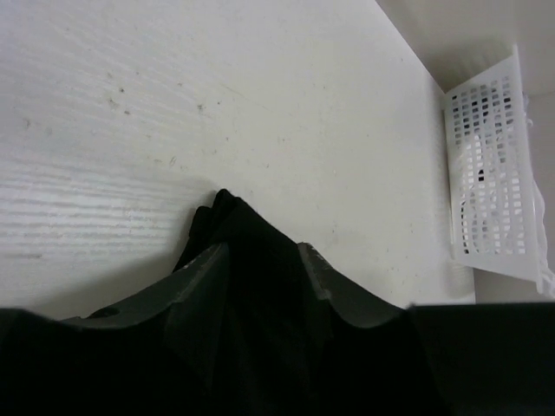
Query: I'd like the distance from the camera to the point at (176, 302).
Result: Around 8.1 cm.
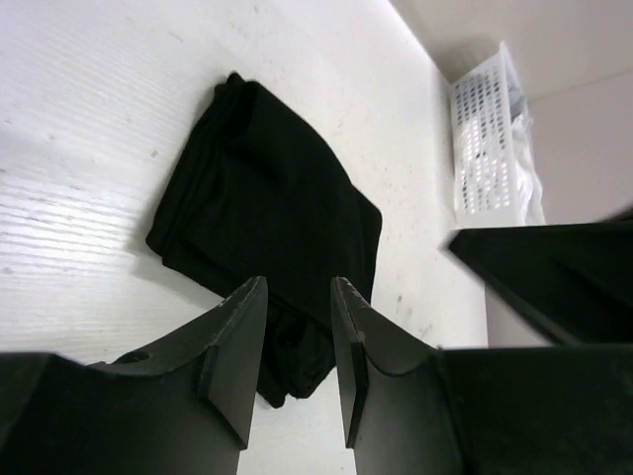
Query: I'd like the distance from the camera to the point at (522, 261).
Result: Around 15.6 cm.
